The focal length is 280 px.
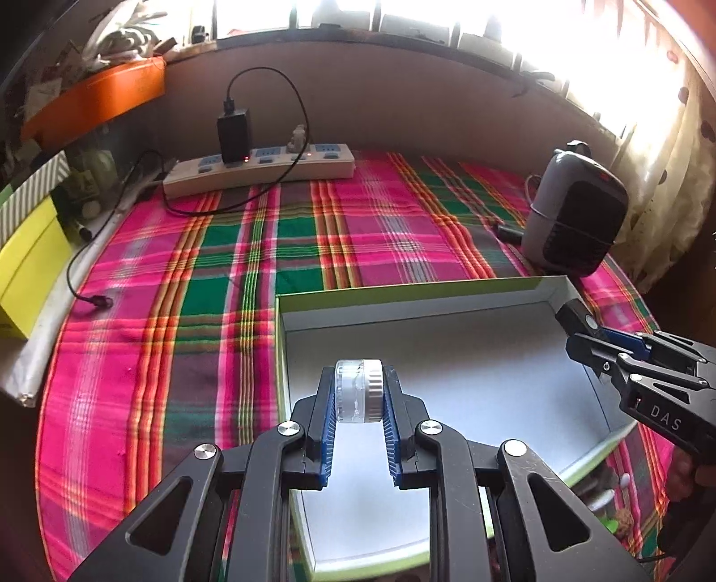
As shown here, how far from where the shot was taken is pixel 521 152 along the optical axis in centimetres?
43.8

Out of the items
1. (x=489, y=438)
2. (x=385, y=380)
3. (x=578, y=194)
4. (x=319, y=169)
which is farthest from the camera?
(x=319, y=169)

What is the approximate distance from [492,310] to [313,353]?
0.462ft

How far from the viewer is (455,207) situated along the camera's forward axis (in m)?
0.31

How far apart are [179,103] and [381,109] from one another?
35.4 cm

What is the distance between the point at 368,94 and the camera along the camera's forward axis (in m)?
0.36

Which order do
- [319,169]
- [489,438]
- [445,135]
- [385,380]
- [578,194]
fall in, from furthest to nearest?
[445,135]
[319,169]
[578,194]
[489,438]
[385,380]

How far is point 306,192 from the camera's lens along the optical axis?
0.29 m

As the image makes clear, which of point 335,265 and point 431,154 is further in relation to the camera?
point 431,154

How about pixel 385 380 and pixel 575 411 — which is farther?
pixel 575 411

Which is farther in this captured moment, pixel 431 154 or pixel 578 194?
pixel 431 154

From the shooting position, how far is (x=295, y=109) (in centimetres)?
36.4

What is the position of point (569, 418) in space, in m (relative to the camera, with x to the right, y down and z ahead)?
(0.156, 0.084, 0.146)

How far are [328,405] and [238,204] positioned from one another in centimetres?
25.8

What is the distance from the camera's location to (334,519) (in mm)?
106

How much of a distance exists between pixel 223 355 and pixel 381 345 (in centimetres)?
10.2

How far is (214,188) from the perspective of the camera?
28.7 centimetres

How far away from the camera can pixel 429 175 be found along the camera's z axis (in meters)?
0.37

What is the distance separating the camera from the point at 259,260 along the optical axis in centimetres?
21.5

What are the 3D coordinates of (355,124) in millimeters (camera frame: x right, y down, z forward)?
(-3, -306, 397)

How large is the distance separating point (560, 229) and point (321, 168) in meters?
0.28

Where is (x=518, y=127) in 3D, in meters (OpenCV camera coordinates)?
(0.320, -0.352, 0.396)

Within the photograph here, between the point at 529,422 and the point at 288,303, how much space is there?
0.565 ft
